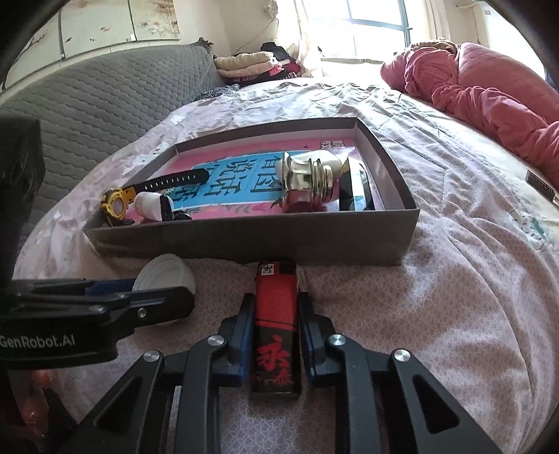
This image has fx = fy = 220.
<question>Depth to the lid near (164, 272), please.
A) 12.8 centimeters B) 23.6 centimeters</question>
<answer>A) 12.8 centimeters</answer>
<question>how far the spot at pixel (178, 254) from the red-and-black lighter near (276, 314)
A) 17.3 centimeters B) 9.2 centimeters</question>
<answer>B) 9.2 centimeters</answer>
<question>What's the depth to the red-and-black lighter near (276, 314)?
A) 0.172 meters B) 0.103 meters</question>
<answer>B) 0.103 meters</answer>
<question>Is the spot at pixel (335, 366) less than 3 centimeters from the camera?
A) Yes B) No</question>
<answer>B) No</answer>
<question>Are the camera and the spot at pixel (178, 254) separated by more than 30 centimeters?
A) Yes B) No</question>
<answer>B) No</answer>
